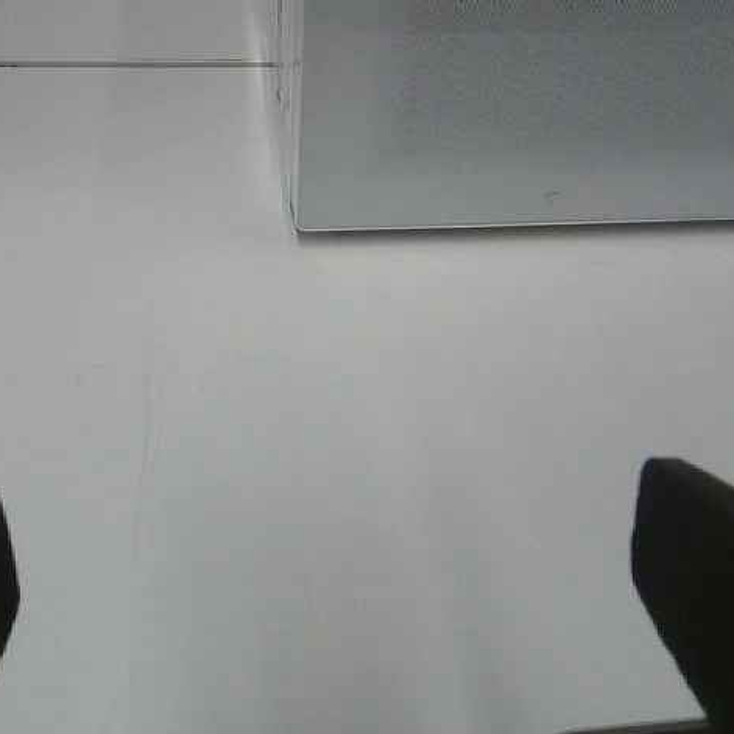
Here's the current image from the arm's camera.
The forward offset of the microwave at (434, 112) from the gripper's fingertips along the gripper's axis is 0.375 metres.
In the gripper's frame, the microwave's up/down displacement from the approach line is 0.036 metres up.
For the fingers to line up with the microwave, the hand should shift 0.070 metres to the right.
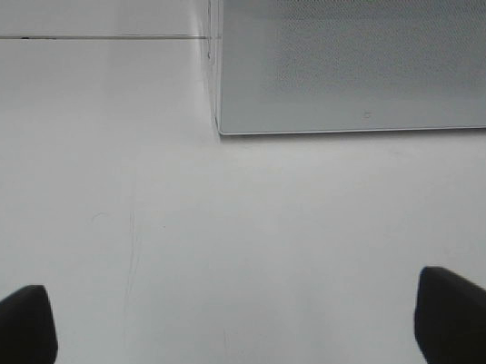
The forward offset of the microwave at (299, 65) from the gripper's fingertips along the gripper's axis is 0.375 metres.
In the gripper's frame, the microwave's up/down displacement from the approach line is 0.036 metres up.
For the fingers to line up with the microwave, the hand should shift 0.070 metres to the right.
